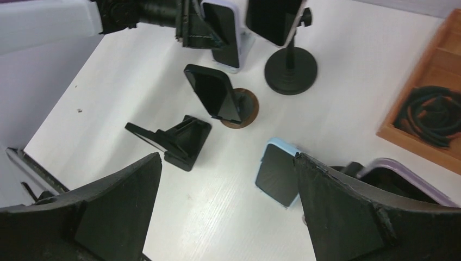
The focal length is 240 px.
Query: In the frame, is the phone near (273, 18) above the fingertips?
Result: Yes
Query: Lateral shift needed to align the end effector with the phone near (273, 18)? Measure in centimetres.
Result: 6.0 centimeters to the right
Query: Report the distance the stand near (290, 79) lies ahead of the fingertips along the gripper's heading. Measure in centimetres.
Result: 31.2 centimeters
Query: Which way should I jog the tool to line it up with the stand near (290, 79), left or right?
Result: Right
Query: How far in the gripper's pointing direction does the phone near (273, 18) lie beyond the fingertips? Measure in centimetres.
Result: 23.3 centimeters
